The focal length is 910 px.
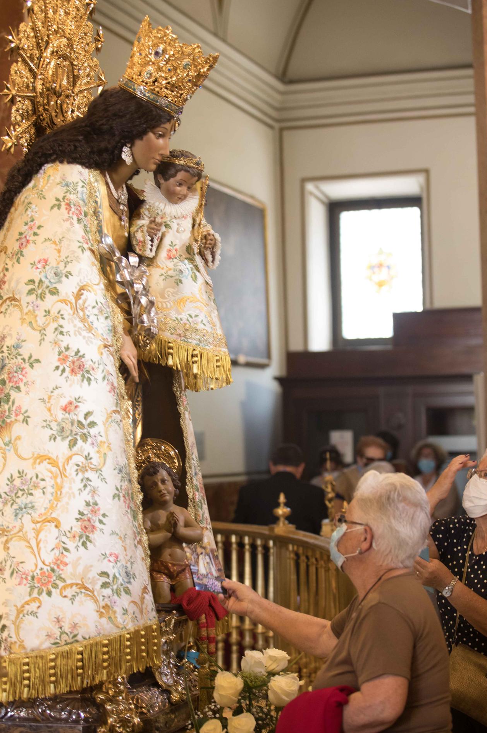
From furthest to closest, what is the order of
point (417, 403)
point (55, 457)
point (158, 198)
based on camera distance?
point (417, 403)
point (158, 198)
point (55, 457)

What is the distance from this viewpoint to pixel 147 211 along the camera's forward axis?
400 cm

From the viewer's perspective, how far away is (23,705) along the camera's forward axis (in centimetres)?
317

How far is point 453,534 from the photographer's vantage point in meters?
3.70

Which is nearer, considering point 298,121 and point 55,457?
point 55,457

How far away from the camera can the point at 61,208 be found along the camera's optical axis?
349 centimetres

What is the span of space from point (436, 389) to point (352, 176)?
10.3ft

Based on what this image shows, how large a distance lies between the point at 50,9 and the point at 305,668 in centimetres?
379

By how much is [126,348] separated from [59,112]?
3.62ft

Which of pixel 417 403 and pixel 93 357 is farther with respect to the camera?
pixel 417 403

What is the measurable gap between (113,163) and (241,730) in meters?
2.21

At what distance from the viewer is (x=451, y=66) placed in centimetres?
1206

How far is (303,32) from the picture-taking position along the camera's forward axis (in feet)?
39.9

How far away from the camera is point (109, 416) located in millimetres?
3347

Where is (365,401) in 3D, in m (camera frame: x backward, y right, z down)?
(-11.87, 1.60, 0.46)

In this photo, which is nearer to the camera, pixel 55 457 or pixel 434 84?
pixel 55 457

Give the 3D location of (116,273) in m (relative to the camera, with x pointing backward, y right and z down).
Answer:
(-3.60, -0.51, -0.37)

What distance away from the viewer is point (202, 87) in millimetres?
10505

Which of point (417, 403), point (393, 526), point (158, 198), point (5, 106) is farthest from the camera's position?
point (417, 403)

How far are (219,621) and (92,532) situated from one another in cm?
117

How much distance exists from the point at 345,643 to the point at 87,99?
2.54 meters

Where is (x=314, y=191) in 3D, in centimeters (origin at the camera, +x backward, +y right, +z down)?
(-1265, 98, -244)

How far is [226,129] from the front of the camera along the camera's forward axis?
10833 mm
